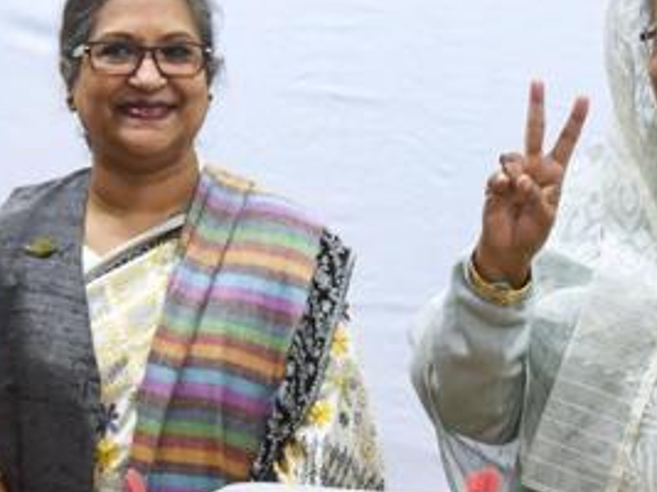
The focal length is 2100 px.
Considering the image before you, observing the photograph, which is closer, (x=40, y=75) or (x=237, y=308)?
(x=237, y=308)

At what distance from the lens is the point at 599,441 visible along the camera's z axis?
6.39 ft

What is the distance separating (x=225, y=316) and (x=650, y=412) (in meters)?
0.44

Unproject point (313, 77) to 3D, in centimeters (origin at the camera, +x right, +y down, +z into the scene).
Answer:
(-2, -28, 347)

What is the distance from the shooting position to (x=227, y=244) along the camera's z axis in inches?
85.3

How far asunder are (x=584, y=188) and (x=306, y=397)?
1.15 ft

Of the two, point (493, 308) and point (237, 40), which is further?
point (237, 40)

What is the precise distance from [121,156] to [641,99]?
0.54 m

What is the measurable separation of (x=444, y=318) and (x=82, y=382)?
1.28 feet

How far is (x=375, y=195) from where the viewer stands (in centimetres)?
347

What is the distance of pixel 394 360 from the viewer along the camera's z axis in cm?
349

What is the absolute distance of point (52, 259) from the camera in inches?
84.6

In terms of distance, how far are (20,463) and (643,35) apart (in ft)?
2.47

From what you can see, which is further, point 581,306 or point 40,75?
point 40,75

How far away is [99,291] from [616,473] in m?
0.57

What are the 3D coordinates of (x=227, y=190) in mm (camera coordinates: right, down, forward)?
(-106, -58, 2217)

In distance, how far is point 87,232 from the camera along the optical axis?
2.20 metres

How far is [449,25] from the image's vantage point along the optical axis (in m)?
3.45

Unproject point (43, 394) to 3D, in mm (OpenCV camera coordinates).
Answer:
(-286, 149, 2099)

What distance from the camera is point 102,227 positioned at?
220cm

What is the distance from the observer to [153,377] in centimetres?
208
